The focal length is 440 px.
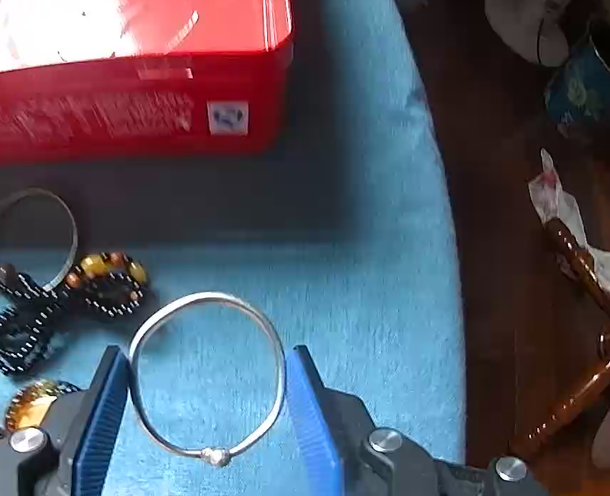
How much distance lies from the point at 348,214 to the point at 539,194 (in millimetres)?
795

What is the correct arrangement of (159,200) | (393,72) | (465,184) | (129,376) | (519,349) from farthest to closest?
(465,184) → (519,349) → (393,72) → (159,200) → (129,376)

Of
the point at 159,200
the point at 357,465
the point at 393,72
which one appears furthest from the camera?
the point at 393,72

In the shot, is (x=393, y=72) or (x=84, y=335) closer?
(x=84, y=335)

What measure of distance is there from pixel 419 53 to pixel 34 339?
0.951 m

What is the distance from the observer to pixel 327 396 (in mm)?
97

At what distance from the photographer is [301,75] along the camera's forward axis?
0.201 m

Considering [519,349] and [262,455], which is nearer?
[262,455]

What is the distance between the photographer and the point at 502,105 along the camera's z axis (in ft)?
2.901

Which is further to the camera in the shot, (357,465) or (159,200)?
(159,200)

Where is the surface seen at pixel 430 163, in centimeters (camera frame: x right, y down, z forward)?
(6.1, -3.9, 19.9)

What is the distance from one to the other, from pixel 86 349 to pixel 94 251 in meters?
0.041

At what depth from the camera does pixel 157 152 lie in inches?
6.94

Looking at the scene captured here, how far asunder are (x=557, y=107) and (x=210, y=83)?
3.227 feet

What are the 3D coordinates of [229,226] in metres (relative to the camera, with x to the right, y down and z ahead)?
(-0.030, -0.009, 0.176)

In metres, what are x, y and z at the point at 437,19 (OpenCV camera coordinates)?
(0.352, -0.546, 0.936)

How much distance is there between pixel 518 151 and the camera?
0.856 meters

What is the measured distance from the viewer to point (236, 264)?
17.2cm

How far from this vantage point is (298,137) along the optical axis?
0.191 m

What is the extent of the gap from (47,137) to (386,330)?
0.524 feet

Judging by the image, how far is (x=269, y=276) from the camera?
172 millimetres

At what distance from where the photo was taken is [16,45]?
0.616 feet

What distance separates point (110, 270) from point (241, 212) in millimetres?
58
